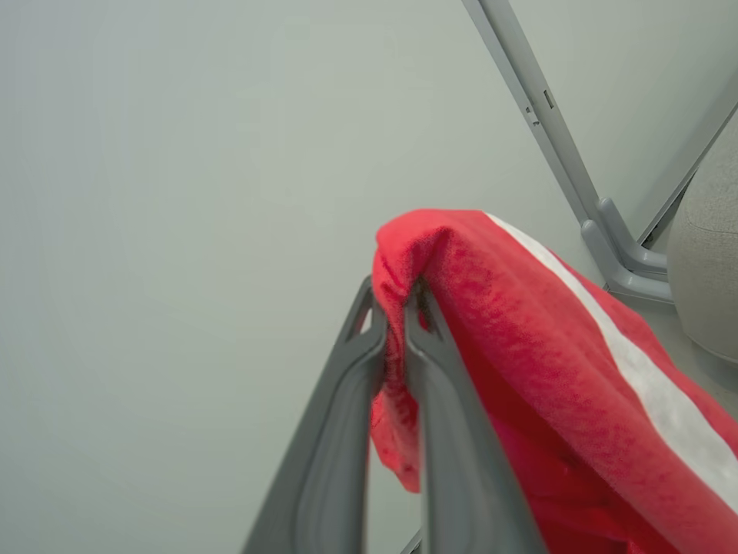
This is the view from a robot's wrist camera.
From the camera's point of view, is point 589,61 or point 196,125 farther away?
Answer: point 589,61
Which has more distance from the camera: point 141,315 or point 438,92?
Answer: point 438,92
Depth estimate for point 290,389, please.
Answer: 19.9 inches
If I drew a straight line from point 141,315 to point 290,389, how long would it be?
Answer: 8.0 inches
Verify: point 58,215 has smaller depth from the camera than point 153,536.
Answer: yes
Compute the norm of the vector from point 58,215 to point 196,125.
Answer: 6.3 inches
